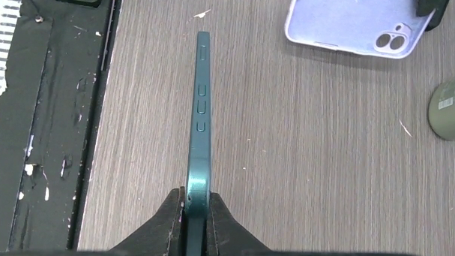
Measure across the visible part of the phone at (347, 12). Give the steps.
Real size: about 15.0 cm
Edge pixels: (290, 5), (426, 24)
Apparent size = sqrt((426 - 290)^2 + (24 - 5)^2) = 137 px
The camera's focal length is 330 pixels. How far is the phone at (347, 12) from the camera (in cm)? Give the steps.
Distance from the camera = focal length * real size / apparent size = 330 * 15.0 / 137 = 36.1 cm
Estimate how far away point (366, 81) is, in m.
0.411
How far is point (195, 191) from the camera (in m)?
0.105
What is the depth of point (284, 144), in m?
0.388
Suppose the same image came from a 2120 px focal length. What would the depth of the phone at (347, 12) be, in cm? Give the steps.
Distance from the camera = focal length * real size / apparent size = 2120 * 15.0 / 137 = 232.1 cm
